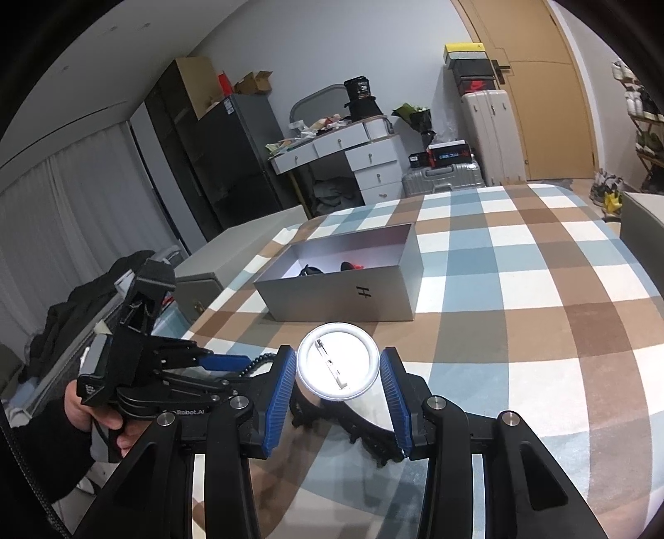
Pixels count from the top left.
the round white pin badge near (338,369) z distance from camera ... 13 centimetres
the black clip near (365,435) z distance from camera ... 16 centimetres
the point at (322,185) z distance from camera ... 203 centimetres
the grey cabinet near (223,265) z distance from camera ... 51 centimetres
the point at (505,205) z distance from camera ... 38 centimetres
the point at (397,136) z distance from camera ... 161 centimetres
